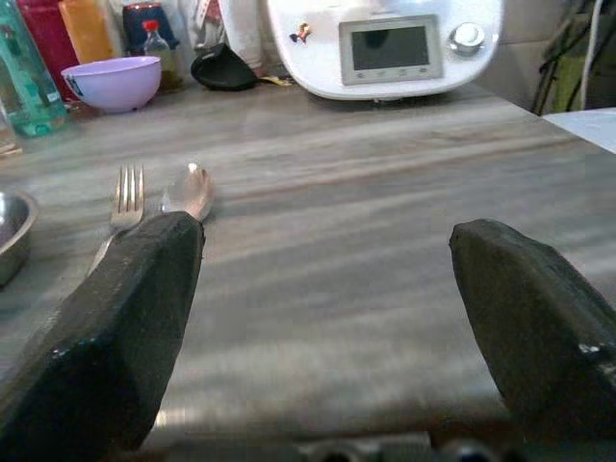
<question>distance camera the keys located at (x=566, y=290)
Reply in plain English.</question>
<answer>I can't tell, because I don't see any keys.</answer>
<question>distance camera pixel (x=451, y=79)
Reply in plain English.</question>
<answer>Roughly 464 millimeters from the viewpoint.</answer>
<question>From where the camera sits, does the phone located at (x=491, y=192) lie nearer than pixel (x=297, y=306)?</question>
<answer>No phone in view, so I can't say.</answer>
